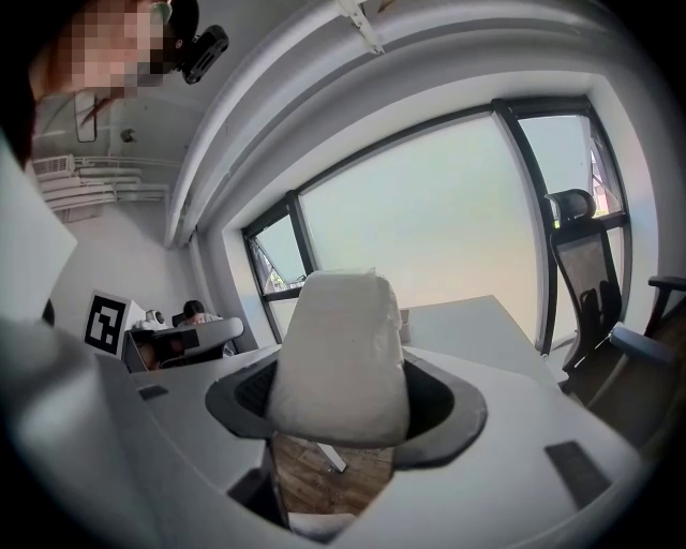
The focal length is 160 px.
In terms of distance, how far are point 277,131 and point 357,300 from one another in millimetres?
1209

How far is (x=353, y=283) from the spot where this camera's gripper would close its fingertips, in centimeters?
4.6

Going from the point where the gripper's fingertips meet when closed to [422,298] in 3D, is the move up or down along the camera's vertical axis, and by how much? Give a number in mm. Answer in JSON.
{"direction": "down", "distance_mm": 138}

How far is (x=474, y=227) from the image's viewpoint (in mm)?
793

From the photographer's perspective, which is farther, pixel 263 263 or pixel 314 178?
pixel 263 263

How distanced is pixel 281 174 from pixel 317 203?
0.378 meters

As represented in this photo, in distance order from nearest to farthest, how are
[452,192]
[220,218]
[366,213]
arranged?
[452,192] → [366,213] → [220,218]

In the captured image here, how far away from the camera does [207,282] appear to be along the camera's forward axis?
1.751 meters

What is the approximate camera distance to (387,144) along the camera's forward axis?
2.769ft

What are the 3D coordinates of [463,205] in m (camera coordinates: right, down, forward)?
(0.697, -0.383, 0.794)

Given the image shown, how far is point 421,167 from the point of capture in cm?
85.2

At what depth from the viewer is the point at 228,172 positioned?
0.966 meters

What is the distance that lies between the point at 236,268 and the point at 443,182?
1999 mm

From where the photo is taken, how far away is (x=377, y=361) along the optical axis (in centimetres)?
7.2

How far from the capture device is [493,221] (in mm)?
727

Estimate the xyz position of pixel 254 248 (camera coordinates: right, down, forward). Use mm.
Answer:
(-1058, -261, 1750)

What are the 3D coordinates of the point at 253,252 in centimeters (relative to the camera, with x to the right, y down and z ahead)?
(-106.6, -20.9, 174.2)

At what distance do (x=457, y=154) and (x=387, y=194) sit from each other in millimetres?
506

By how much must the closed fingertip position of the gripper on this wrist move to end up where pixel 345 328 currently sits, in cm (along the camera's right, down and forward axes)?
(0.7, -2.1, -2.0)

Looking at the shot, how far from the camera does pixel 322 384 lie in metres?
0.066

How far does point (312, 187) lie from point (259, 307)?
4.662 ft

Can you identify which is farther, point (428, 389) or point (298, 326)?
point (298, 326)

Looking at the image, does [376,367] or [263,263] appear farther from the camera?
[263,263]

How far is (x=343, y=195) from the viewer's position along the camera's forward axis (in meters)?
1.138

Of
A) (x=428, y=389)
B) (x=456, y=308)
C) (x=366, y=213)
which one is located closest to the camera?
(x=428, y=389)

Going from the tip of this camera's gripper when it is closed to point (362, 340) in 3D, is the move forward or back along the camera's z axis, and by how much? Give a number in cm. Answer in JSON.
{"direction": "back", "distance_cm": 2.7}

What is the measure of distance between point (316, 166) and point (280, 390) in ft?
4.024
